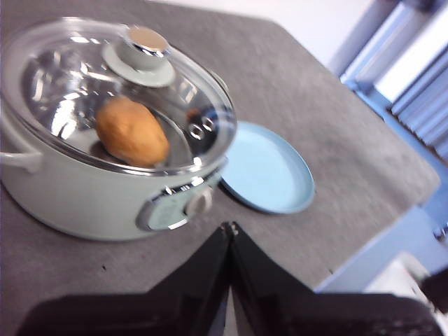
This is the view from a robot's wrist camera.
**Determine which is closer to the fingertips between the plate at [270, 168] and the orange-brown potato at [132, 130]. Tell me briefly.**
Should be the orange-brown potato.

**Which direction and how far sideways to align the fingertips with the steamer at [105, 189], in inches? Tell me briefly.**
Probably 4.1 in left.

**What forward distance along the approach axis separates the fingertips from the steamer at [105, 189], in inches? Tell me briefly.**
Something like 5.2 in.

